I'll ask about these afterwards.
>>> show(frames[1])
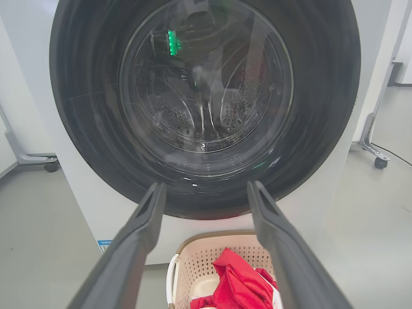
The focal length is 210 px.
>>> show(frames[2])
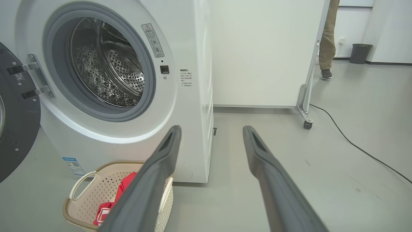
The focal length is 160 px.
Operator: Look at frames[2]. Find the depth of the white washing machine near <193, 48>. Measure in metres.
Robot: Roughly 0.353 m.
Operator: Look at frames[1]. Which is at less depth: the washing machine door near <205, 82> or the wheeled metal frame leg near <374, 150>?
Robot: Closer: the washing machine door
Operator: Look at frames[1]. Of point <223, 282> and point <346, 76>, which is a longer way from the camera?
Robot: I'd go with point <223, 282>.
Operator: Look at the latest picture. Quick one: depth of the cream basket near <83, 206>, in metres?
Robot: Somewhere near 0.454 m.
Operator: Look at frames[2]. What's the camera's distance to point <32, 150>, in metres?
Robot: Maybe 0.841 m.
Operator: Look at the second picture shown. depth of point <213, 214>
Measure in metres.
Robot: About 0.515 m from the camera.
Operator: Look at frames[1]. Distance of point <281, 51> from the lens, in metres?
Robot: Point <281, 51> sits about 0.326 m away.
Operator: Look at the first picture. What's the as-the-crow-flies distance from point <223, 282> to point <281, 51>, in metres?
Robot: Best guess: 0.445 m.
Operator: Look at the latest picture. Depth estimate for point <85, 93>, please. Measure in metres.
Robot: Close to 0.518 m.
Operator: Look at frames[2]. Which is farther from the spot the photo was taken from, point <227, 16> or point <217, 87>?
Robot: That's point <217, 87>.
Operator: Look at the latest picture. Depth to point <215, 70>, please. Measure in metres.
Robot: Looks like 0.963 m.
